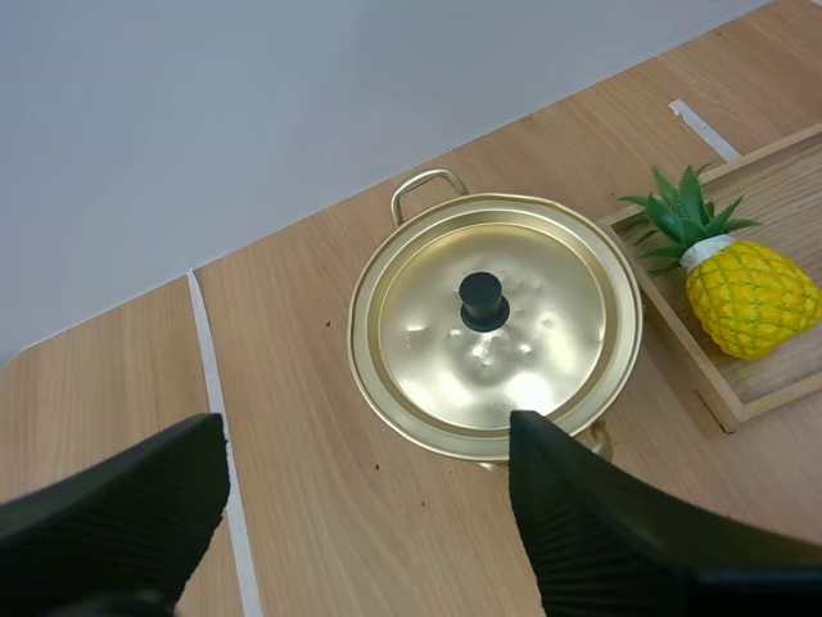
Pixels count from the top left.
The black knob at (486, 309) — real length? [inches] 1.3 inches
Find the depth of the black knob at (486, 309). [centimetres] 26.8 centimetres
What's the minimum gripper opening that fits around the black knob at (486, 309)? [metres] 0.023 metres
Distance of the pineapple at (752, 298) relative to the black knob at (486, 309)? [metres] 0.146 metres
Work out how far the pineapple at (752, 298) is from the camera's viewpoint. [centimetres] 27.1 centimetres
